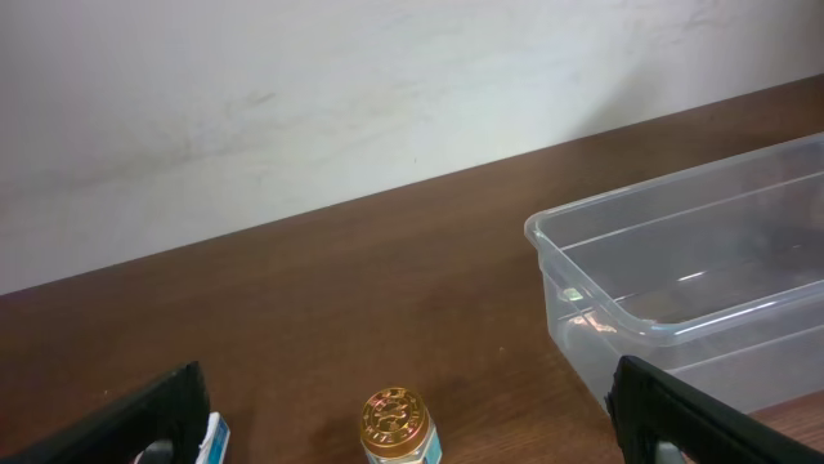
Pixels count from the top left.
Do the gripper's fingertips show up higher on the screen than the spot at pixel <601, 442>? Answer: Yes.
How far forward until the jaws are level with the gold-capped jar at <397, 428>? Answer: 0.081 m more.
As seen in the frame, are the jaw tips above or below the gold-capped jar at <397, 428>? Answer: The jaw tips appear above the gold-capped jar at <397, 428> in the frame.
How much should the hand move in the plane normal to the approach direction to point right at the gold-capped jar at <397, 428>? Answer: It's 0.008 m left and 0.117 m down in the gripper's frame.
